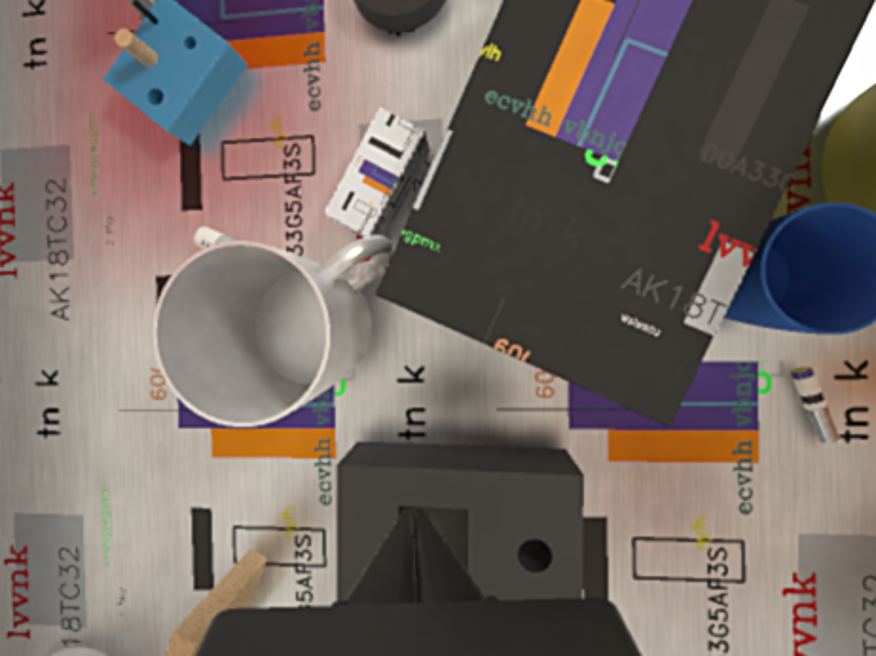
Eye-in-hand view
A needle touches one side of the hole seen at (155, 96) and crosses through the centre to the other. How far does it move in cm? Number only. 1.1
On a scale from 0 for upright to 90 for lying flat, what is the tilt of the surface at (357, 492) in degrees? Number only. 90
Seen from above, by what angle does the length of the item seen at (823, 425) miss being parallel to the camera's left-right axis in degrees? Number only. 69
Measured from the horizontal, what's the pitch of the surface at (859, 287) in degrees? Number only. 88
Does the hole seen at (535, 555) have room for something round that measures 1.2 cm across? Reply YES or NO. YES
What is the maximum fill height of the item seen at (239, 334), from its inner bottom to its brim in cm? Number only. 9.8
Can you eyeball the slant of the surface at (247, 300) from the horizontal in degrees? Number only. 87
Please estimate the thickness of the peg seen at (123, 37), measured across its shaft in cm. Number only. 1.0
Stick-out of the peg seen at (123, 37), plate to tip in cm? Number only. 2.4
